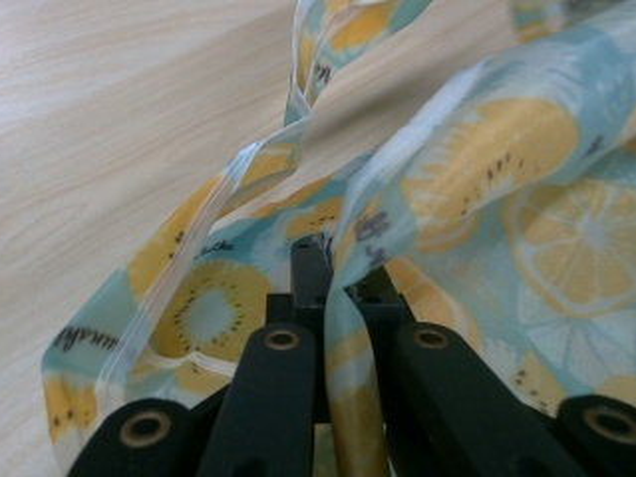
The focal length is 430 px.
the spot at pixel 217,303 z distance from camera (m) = 0.16
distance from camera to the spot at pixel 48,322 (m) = 0.15
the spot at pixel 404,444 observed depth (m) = 0.07
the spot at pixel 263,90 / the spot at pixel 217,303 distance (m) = 0.11
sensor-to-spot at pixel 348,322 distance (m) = 0.08
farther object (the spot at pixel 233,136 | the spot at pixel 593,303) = spot at pixel 233,136
